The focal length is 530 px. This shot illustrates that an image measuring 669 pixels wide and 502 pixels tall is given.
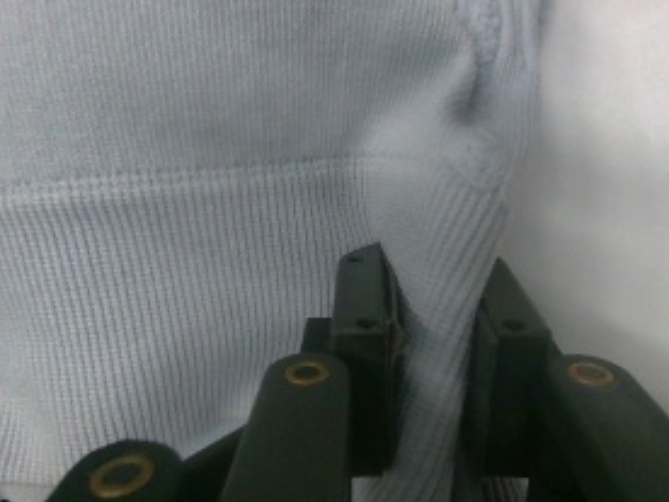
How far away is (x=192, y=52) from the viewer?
11.8cm

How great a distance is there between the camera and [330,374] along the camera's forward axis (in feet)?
0.233

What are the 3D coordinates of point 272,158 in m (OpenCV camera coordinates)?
(-0.014, -0.021, 0.122)

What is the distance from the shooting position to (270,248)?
121mm

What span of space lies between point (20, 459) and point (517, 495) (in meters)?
0.106

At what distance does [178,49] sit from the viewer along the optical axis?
11.7cm

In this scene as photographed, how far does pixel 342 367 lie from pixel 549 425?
29mm

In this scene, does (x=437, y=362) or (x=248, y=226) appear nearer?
(x=437, y=362)

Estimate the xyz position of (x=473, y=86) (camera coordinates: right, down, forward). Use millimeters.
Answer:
(30, -35, 112)

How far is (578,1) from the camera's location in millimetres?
133

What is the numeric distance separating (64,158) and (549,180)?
0.355ft

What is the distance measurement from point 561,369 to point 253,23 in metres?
0.097

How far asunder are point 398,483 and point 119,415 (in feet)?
0.204

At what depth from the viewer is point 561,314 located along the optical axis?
111mm

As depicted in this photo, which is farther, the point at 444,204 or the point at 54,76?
the point at 54,76

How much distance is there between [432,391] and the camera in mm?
82

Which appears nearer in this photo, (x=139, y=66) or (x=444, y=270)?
(x=444, y=270)

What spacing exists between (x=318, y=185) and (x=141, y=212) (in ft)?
0.128

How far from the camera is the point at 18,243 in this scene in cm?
11.7

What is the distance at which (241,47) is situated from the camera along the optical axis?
120 mm

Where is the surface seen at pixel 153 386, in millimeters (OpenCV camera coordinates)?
(-38, 29, 113)
